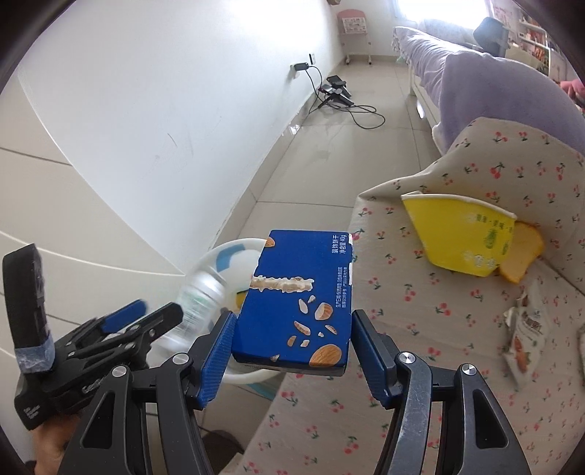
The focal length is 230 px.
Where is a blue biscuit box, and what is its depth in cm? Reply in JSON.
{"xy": [293, 325], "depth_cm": 10.6}
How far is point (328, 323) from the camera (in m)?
0.105
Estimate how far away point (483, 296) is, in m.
0.174
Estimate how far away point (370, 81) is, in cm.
134.0
